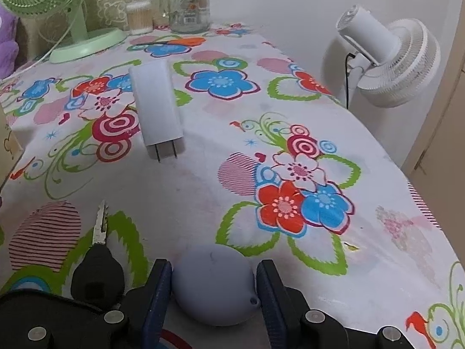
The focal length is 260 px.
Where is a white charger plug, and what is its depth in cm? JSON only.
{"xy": [159, 110], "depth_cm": 16.4}
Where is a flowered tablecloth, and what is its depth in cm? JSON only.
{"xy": [301, 131], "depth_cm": 21.0}
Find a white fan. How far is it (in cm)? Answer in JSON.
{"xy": [386, 55], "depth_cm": 46.3}
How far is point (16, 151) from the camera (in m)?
0.193
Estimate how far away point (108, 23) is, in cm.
49.2
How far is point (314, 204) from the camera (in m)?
0.158
